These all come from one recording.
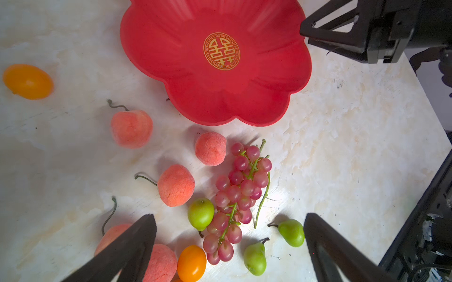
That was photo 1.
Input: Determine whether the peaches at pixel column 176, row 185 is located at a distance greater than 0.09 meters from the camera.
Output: Yes
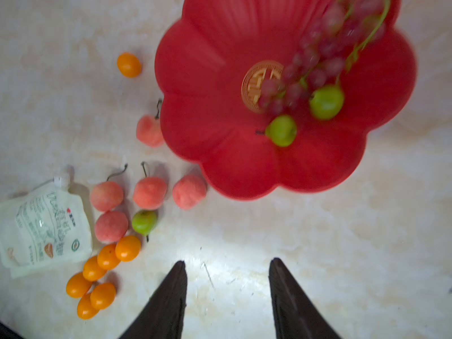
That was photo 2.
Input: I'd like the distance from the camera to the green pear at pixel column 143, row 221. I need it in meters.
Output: Approximately 0.261 meters
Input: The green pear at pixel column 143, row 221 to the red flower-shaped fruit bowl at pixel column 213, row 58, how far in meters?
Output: Approximately 0.223 meters
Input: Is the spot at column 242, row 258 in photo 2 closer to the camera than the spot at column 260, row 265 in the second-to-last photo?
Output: No
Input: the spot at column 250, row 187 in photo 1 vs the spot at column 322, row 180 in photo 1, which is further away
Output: The spot at column 322, row 180 in photo 1
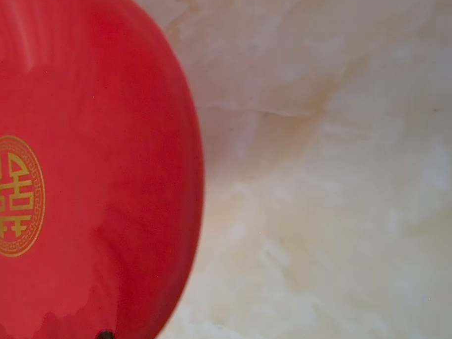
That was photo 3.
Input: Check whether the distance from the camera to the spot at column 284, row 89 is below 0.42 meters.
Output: Yes
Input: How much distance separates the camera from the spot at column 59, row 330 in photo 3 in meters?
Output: Approximately 0.139 meters
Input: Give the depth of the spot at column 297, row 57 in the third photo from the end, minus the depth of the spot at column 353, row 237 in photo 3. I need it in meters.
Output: 0.040 meters
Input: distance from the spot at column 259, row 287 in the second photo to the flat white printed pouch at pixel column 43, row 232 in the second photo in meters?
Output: Approximately 0.385 meters
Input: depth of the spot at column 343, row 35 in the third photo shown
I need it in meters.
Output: Approximately 0.194 meters
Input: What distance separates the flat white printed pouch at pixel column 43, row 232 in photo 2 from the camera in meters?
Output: Approximately 0.348 meters
